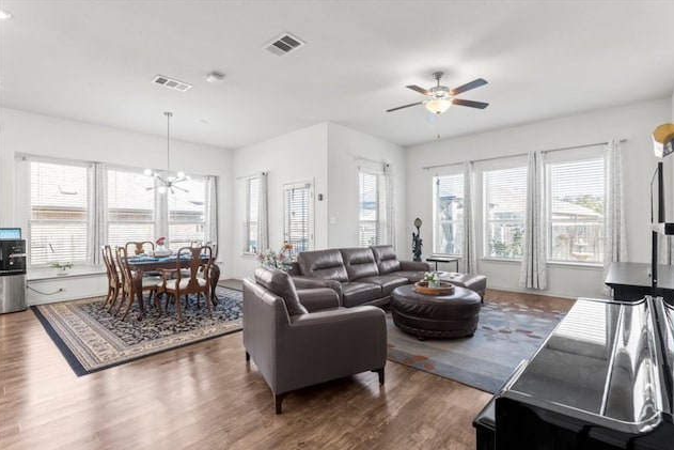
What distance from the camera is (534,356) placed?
1.08 metres

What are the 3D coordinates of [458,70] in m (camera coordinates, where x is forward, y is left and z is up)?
(3.80, -1.42, 1.80)

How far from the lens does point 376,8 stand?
2744 millimetres

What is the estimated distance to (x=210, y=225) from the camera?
7.34 meters

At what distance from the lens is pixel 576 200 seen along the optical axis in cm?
543

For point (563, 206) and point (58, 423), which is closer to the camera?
point (58, 423)

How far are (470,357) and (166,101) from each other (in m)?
5.05

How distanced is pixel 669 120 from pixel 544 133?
1527 mm

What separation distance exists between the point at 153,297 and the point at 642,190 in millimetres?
7836

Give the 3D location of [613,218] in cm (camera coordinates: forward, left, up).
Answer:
(495, -420, 10)

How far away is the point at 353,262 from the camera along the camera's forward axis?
5.13 meters

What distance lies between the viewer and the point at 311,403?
7.56 ft

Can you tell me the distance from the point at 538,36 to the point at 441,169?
3.90 meters

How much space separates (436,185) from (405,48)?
13.5ft

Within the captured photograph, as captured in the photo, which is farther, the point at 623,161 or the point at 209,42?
the point at 623,161

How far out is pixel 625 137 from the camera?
4924 millimetres

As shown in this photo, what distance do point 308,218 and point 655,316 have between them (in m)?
4.97

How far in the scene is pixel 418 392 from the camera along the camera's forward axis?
2438mm

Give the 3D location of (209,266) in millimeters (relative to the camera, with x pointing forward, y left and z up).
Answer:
(4604, 1776, -583)

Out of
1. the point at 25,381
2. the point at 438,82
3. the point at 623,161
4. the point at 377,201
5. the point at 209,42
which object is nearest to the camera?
the point at 25,381

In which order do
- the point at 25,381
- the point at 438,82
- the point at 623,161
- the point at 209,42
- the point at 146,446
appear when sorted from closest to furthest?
the point at 146,446 → the point at 25,381 → the point at 209,42 → the point at 438,82 → the point at 623,161

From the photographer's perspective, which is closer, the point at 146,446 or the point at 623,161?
the point at 146,446

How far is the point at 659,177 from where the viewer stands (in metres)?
2.40
